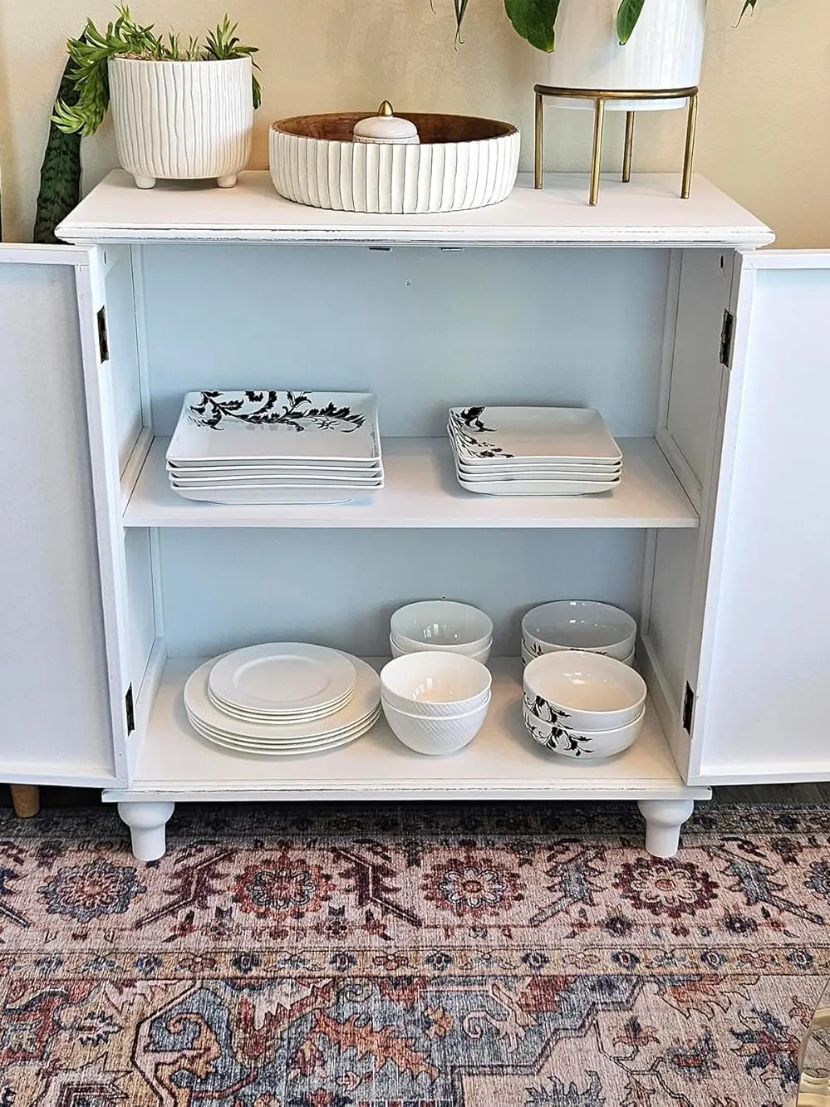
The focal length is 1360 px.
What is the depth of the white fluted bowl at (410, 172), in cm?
176.3
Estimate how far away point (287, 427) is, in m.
2.092
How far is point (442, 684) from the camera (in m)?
2.145
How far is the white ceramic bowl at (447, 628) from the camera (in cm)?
228.3
